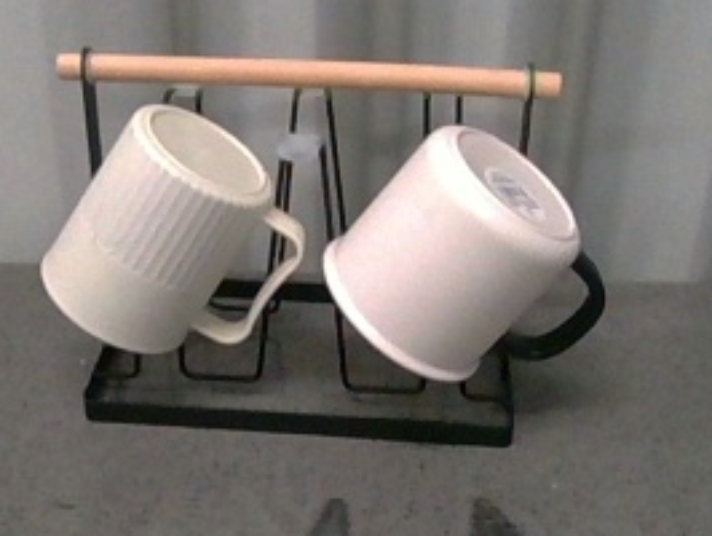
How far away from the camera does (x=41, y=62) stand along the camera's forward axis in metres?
0.635

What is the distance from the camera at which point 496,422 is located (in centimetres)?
56.8

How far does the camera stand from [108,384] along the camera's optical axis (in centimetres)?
58.3

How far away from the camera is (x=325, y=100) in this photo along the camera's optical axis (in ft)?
1.845

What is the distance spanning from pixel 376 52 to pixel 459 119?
128 millimetres

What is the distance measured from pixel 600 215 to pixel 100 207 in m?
0.366

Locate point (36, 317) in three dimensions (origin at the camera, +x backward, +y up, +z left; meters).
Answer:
(-0.648, -0.031, 0.198)

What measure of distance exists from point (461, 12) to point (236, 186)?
22.3cm

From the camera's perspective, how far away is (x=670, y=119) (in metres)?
0.675

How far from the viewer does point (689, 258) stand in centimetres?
71.3

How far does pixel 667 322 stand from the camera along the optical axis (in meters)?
0.673

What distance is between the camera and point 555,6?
0.647m

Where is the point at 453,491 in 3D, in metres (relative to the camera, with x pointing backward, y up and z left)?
(-0.525, -0.110, -0.047)

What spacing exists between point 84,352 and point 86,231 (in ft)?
0.460

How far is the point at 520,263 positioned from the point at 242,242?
0.433 ft

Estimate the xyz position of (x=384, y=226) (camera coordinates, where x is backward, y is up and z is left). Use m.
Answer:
(-0.492, 0.019, -0.012)

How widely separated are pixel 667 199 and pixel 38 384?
1.341 feet

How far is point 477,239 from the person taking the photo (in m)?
0.466
